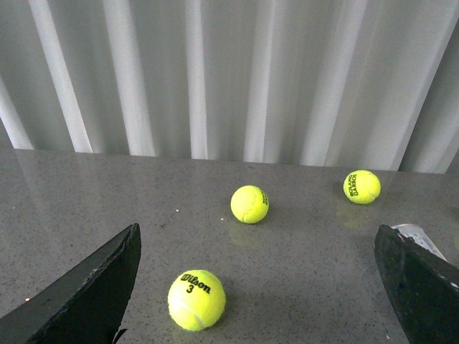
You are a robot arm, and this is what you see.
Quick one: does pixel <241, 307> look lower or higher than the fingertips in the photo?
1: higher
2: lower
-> 2
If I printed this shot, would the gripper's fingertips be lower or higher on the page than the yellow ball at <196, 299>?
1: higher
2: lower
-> 1
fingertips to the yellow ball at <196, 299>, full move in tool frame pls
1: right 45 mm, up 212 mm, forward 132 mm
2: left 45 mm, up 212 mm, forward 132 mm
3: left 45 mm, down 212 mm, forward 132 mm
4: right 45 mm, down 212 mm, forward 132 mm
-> 3
